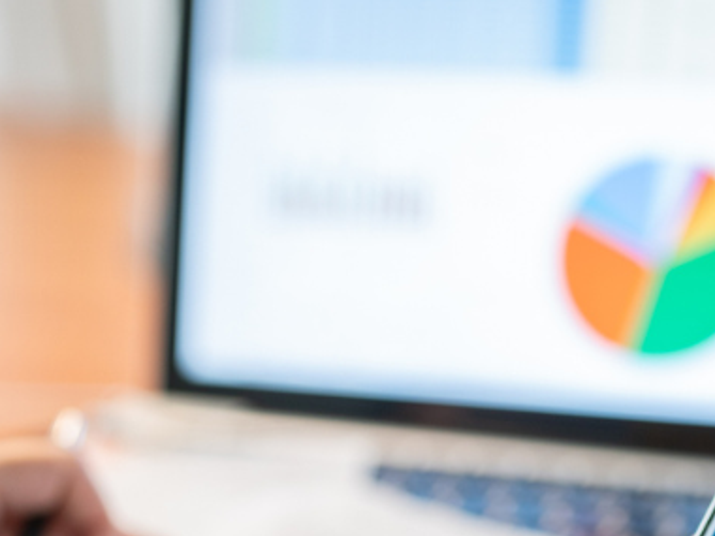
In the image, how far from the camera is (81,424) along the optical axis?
24.0 inches

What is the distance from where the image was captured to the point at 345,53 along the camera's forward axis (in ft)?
2.00

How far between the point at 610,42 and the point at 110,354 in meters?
0.42

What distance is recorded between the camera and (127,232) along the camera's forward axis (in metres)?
1.24

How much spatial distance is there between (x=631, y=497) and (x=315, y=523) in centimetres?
14

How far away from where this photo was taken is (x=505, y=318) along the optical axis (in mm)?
589

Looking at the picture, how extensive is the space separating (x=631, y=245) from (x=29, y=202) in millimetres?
932

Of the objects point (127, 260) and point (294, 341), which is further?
point (127, 260)

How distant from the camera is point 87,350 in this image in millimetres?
879

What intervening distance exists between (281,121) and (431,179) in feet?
0.25

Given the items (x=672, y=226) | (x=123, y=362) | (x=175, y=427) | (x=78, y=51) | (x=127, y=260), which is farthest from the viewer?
(x=78, y=51)

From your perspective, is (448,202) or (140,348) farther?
(140,348)

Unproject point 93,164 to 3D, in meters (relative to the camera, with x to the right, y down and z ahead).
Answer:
(-0.32, -0.12, 1.68)

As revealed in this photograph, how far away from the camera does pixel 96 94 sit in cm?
322

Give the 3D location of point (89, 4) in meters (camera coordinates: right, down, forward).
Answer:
(-0.59, -0.58, 3.11)

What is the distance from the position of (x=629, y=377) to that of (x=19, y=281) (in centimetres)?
62

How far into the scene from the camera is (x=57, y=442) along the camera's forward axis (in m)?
0.59

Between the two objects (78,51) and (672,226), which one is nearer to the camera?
(672,226)

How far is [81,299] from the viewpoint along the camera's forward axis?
101cm

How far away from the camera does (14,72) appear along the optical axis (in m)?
3.06

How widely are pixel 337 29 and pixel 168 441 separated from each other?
220 millimetres

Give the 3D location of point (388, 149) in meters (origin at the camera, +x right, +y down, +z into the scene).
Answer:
(0.01, -0.05, 0.60)

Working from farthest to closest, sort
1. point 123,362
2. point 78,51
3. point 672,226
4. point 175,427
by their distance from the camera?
point 78,51 → point 123,362 → point 175,427 → point 672,226
